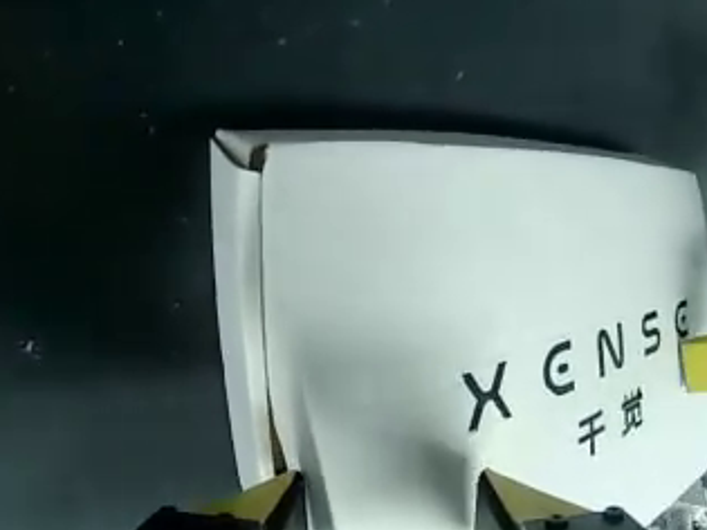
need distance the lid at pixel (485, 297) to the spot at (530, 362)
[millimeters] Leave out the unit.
25

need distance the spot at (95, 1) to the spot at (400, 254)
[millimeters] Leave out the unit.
99

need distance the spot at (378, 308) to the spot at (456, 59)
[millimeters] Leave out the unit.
91

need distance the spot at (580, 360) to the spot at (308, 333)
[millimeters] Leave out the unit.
88

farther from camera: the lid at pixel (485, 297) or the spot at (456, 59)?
spot at (456, 59)

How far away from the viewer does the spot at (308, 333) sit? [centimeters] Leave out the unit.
9.5

